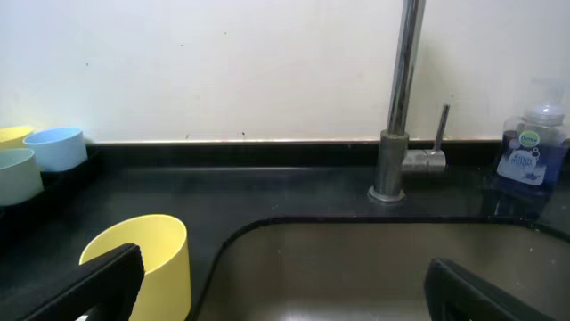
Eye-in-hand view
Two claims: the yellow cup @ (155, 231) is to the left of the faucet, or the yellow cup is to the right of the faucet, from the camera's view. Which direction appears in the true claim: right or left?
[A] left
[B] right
A

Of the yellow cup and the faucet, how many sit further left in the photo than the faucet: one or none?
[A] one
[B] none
A

